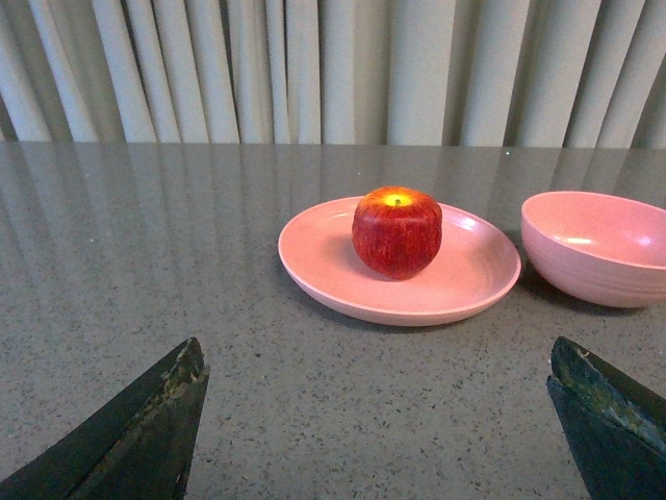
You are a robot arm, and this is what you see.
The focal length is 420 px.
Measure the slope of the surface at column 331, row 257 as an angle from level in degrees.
5°
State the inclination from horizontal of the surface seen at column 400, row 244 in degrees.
86°
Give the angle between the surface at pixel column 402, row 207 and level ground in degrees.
7°
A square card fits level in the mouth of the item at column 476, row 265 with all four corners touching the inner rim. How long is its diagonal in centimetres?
18 cm
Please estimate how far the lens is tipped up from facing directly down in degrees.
62°
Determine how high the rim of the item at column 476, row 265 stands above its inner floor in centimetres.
2 cm
